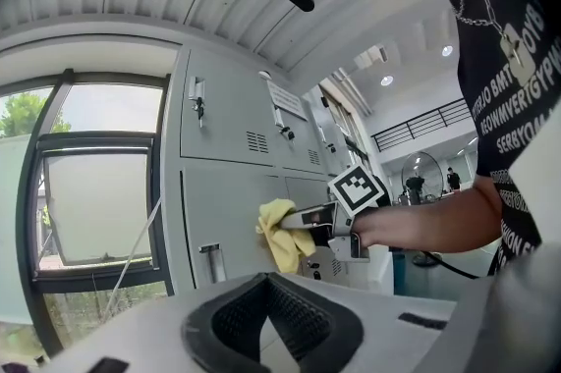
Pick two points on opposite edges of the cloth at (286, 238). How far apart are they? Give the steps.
Real size ≈ 14.1 cm
Opposite edges: (267, 202), (299, 263)
Size in pixels = √((299 − 267)² + (263 − 202)²) = 69 px
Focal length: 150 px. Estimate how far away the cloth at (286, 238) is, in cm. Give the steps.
Depth = focal length × real size / size in pixels = 150 × 14.1 / 69 = 30.7 cm
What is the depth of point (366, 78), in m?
3.678
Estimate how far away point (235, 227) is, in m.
0.308
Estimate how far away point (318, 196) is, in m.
0.540
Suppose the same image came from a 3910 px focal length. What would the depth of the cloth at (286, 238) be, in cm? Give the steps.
Depth = focal length × real size / size in pixels = 3910 × 14.1 / 69 = 799.0 cm
